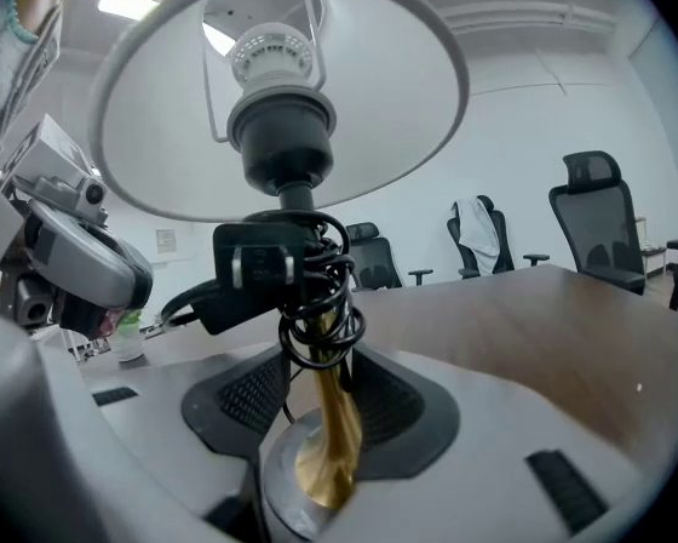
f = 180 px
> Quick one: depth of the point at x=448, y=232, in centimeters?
It's 147.8cm away.
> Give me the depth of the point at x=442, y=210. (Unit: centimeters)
147.2cm or so.
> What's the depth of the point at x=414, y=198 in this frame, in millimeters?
1567mm from the camera.
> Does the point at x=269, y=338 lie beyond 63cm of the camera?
No.
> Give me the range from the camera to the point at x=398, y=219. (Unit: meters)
It's about 1.671m away.
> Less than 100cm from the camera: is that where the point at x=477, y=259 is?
No.
